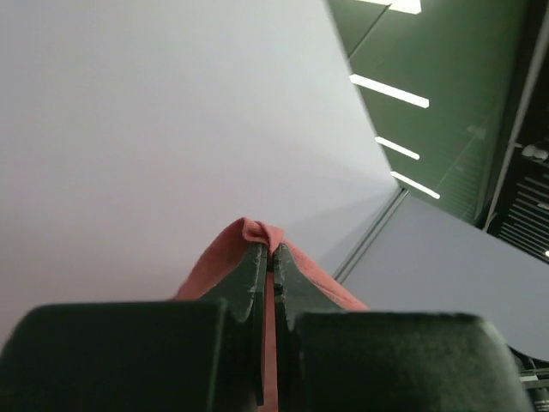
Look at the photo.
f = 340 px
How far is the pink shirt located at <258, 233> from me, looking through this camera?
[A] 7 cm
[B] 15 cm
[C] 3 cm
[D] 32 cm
B
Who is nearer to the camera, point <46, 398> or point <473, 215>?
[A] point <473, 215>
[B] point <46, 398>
B
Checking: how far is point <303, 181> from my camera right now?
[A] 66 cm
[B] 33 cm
A
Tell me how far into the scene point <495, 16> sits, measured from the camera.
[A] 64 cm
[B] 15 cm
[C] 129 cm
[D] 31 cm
C
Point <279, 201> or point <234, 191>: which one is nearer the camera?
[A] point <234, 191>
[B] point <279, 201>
A
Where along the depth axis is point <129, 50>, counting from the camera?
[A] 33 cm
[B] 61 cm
A
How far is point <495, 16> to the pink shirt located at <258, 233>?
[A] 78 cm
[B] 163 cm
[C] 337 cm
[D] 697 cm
B
